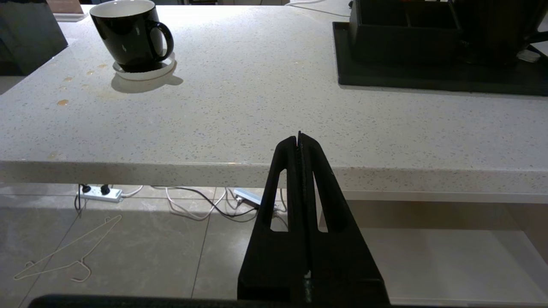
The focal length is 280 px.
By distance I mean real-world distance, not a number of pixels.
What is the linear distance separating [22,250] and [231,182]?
4.659ft

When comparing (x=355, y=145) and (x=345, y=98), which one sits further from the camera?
(x=345, y=98)

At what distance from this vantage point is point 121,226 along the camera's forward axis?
122.6cm

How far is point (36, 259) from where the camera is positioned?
114.2cm

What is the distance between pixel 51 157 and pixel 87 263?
1.091 metres

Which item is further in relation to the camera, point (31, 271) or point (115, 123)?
point (31, 271)

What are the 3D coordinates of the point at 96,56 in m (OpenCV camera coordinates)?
(-0.332, -0.183, 0.499)

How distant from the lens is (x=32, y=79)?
439 mm

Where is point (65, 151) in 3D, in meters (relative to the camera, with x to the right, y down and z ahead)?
(-0.240, -0.005, 0.308)

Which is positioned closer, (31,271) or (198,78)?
(198,78)

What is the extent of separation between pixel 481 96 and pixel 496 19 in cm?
15.0

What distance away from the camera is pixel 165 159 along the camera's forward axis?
0.293 meters

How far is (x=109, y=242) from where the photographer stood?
118.1 cm

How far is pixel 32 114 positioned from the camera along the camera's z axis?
1.198 ft

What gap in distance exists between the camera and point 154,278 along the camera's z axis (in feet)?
3.536

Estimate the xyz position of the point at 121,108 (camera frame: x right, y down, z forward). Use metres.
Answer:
(-0.211, -0.065, 0.372)

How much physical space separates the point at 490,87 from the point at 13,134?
0.627 meters

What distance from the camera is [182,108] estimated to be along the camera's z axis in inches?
14.43

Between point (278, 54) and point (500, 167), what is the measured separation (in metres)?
0.361

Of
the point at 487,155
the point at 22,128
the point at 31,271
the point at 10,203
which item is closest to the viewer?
the point at 487,155

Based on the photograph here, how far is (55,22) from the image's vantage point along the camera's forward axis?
0.521m

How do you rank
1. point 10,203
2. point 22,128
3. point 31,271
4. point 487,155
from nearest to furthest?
point 487,155, point 22,128, point 31,271, point 10,203

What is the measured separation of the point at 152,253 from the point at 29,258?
525mm
